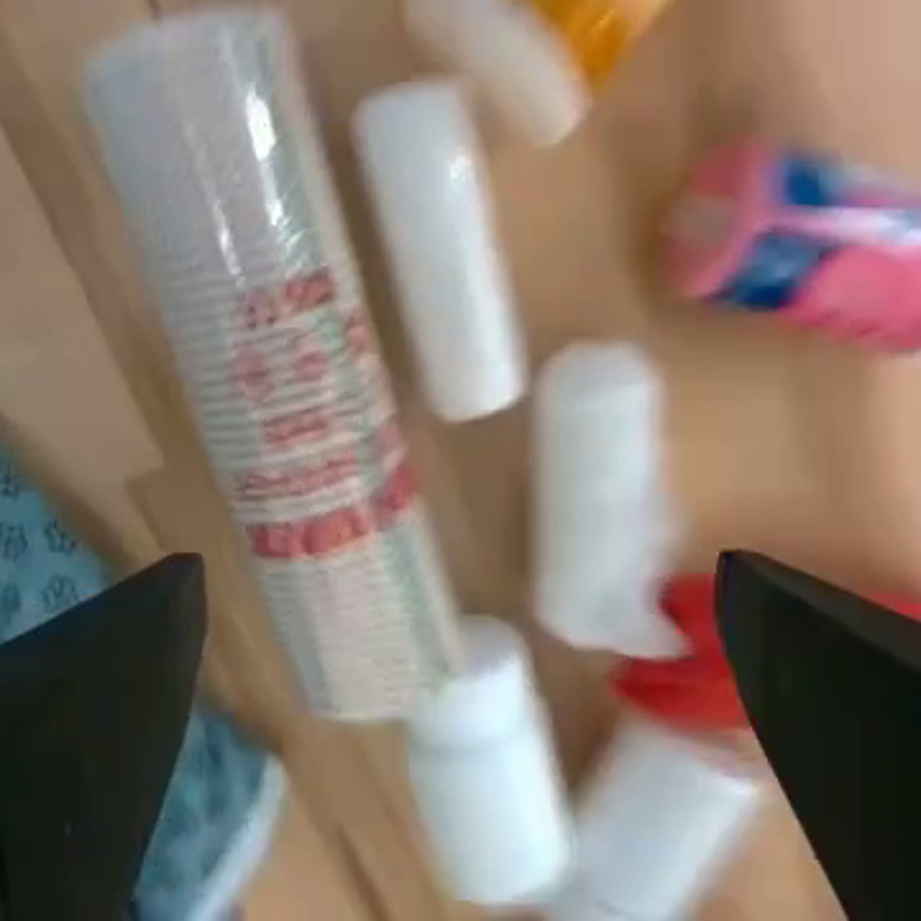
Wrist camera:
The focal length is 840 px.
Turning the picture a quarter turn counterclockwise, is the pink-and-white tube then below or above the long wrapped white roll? above
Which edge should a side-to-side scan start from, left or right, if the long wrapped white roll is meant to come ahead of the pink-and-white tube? left
